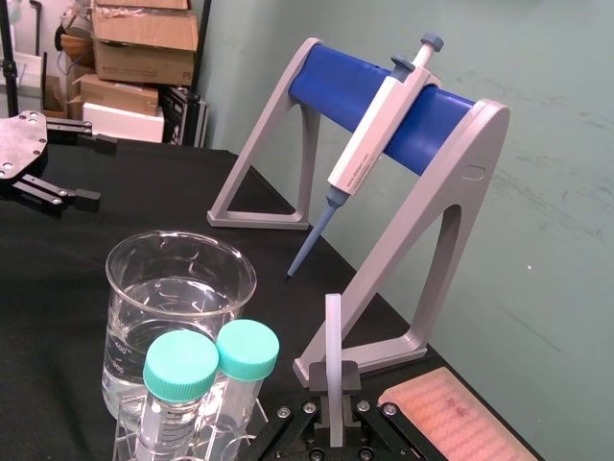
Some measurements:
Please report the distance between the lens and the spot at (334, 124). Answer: 0.999 metres
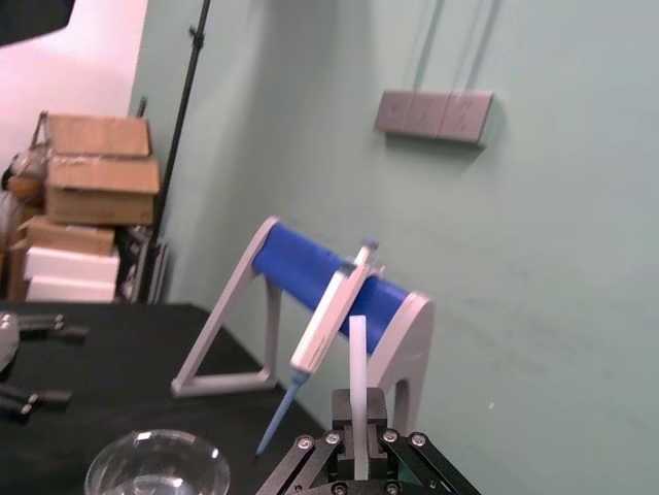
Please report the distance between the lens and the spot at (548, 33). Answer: 0.683 metres
